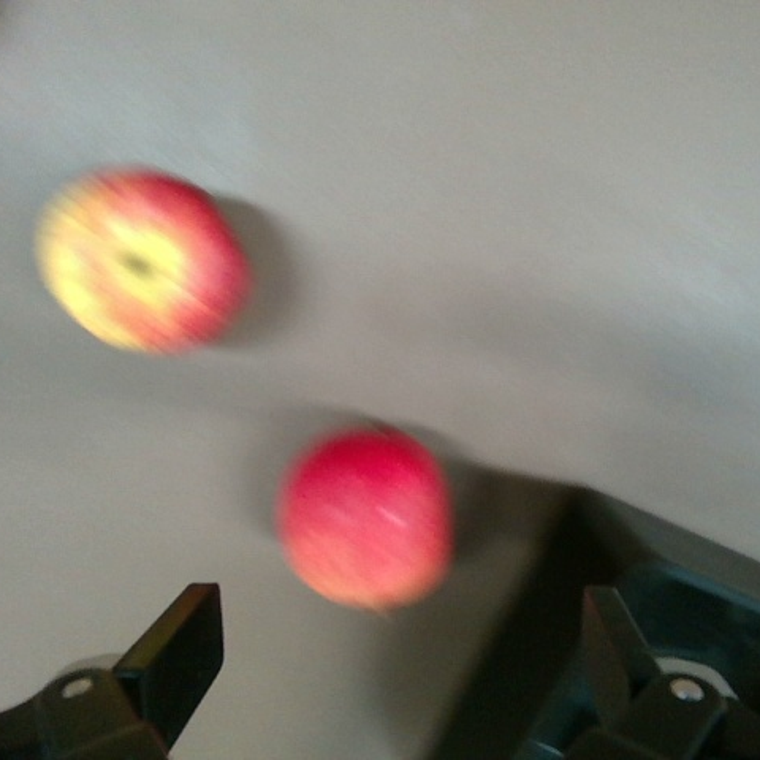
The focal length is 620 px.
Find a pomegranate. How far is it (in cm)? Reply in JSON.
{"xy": [364, 516], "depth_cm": 24.6}
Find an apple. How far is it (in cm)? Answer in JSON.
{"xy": [143, 262], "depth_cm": 22.8}
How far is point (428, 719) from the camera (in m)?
0.351
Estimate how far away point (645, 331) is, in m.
0.306
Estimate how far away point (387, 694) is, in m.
0.346
